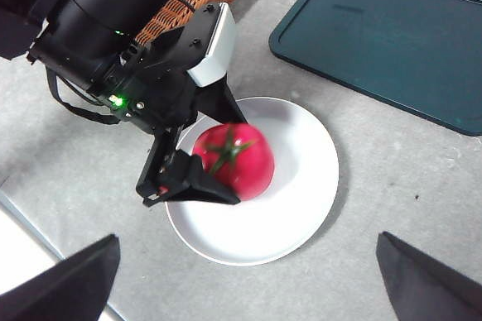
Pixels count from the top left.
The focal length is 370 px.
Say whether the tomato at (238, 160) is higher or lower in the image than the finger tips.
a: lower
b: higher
b
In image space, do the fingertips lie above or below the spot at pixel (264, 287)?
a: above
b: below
a
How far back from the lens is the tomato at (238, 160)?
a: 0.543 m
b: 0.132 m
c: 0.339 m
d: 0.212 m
c
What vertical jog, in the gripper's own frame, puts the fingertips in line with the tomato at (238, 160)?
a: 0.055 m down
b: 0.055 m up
a
